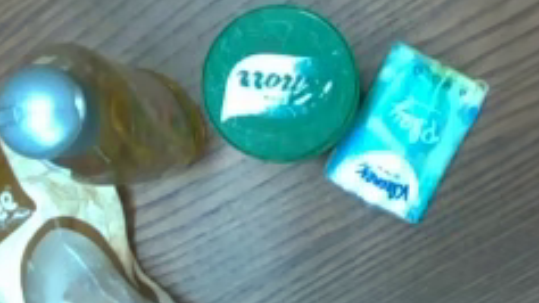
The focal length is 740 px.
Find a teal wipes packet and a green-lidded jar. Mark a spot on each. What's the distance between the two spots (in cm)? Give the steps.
Teal wipes packet: at (419, 115), depth ≈ 34.9 cm
Green-lidded jar: at (283, 80), depth ≈ 29.9 cm
Offset across the image ≈ 7.1 cm
Depth offset = 34.9 − 29.9 = 5.0 cm
Straight-line distance = √(offset across the image² + depth offset²) = √(7.1² + 5.0²) = 8.7 cm
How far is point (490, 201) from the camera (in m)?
0.368
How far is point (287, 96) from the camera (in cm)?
29.9
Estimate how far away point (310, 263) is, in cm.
38.4
